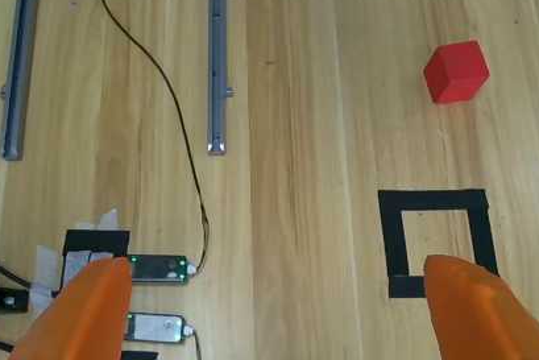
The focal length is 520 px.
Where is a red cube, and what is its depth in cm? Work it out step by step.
Location: (456, 73)
Opposite edges: (447, 45), (465, 99)
Size in pixels = sqrt((465 - 447)^2 + (99 - 45)^2) = 57 px
Actual size: about 5.5 cm
Depth = focal length * actual size / size in pixels = 520 * 5.5 / 57 = 50.2 cm
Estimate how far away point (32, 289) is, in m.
0.436
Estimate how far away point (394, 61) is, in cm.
52.1
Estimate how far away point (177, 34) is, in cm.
51.9
